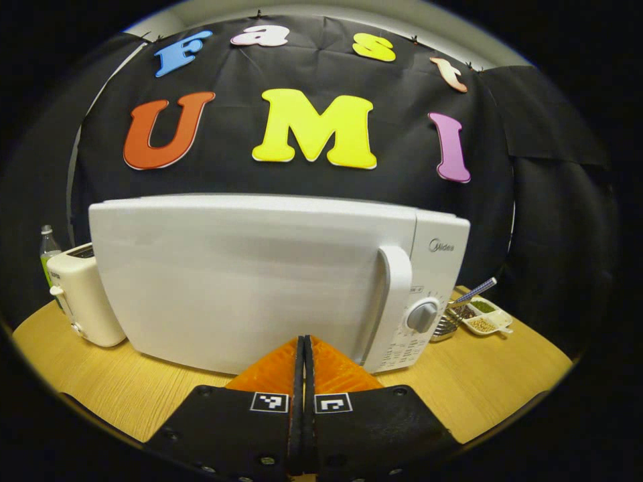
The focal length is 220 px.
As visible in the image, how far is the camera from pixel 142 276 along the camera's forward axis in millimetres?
140

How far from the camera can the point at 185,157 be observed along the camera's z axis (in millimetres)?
461

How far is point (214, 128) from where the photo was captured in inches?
18.38

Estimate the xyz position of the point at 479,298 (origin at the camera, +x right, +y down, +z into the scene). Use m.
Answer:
(0.411, 0.164, 0.425)

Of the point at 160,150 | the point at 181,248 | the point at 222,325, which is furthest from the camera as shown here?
the point at 160,150

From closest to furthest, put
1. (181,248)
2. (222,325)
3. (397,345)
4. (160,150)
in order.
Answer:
(181,248), (222,325), (397,345), (160,150)

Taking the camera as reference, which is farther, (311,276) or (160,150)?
(160,150)

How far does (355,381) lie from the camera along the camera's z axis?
0.273ft

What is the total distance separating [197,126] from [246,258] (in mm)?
569

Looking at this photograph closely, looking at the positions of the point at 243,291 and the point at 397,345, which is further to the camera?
the point at 397,345

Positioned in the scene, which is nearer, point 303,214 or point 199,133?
point 303,214

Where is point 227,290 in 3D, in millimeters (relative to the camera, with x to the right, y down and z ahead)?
(-75, 45, 156)

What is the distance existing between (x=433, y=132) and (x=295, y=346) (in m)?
0.779

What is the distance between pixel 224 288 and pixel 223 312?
2.8 cm

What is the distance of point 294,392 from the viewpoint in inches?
2.86

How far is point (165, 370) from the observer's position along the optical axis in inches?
6.67

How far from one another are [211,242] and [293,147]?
482 millimetres

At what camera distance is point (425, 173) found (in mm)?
587

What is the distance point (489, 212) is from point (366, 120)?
576 mm

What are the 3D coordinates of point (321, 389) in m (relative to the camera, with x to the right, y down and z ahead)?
(0.001, 0.078, 0.076)

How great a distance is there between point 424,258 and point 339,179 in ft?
1.456

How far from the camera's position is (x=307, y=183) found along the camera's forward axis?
55.3cm

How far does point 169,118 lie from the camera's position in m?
0.415
